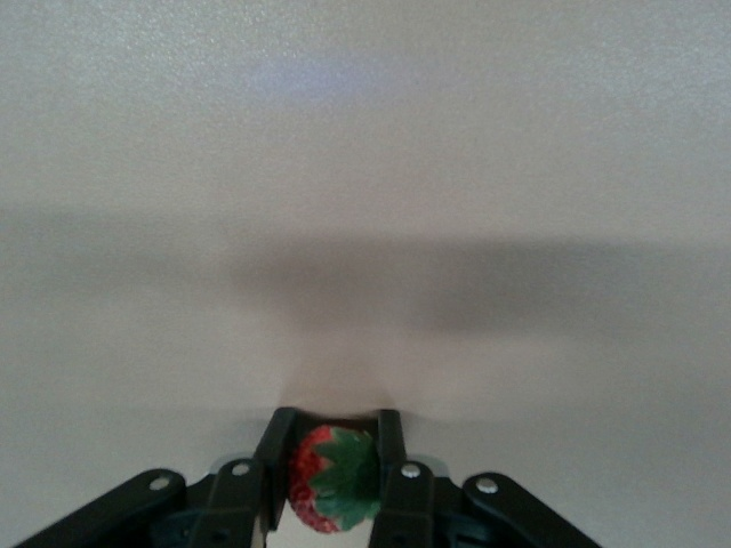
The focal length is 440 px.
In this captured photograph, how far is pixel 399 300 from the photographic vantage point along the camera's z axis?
0.14 m

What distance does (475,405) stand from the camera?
14.6 centimetres

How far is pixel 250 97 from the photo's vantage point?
123 mm

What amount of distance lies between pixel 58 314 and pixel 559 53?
16.9cm

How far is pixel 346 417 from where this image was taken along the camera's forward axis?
0.15 m

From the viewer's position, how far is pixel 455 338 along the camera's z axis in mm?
140

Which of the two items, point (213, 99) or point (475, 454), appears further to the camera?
point (475, 454)

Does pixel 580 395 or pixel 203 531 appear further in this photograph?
pixel 580 395

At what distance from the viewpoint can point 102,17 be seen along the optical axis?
11.8 centimetres

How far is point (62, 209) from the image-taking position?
0.431 feet

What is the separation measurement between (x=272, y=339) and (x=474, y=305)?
0.212 ft

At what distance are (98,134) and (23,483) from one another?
5.01 inches

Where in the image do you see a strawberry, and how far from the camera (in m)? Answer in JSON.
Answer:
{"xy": [332, 477], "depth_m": 0.132}

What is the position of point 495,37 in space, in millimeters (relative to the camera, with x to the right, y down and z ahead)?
(34, -64, 118)

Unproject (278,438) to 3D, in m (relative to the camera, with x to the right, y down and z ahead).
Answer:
(-0.028, 0.051, 0.136)

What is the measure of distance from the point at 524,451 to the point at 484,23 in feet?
0.44

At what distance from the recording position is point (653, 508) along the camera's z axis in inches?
6.13

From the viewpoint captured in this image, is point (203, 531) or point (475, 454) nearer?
point (203, 531)
